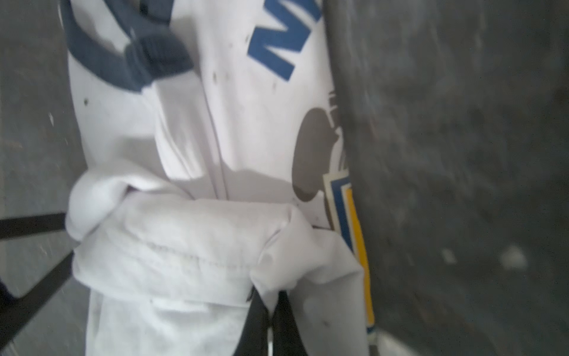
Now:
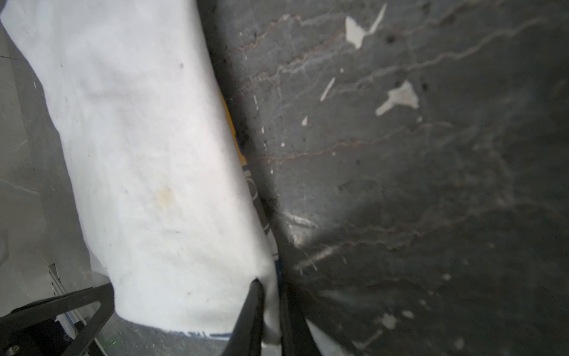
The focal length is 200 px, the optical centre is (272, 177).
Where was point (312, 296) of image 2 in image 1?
moved
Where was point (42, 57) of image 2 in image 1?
[146, 183]
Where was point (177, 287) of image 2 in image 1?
out of view
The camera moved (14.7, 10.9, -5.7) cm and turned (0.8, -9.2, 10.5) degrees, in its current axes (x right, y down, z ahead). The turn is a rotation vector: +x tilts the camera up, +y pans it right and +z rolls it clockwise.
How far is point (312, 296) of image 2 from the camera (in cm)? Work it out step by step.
Match in image 1: it moved, so can't triangulate
Depth ≈ 8.8 cm
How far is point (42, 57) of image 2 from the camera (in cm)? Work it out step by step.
Match in image 1: (146, 183)
Lens distortion: small, but non-square pixels can throw off triangulation
Depth ≈ 16.7 cm
